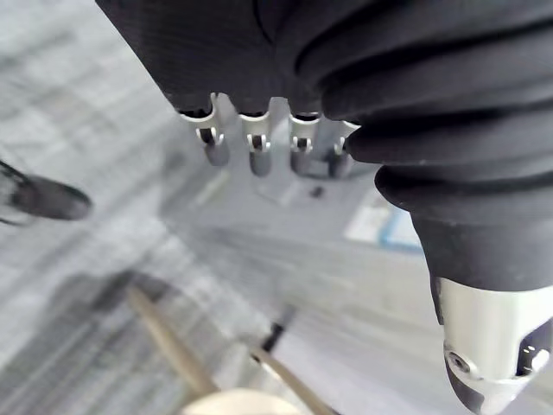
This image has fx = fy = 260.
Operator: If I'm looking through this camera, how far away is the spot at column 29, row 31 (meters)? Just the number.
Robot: 0.459
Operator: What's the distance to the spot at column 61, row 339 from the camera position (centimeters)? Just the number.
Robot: 52.1
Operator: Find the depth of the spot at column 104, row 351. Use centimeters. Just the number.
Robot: 56.3
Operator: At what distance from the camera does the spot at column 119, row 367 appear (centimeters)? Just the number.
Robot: 58.2
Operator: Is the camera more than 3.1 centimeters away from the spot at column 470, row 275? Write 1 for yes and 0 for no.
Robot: 1
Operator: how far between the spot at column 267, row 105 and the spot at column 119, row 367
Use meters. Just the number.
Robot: 0.708
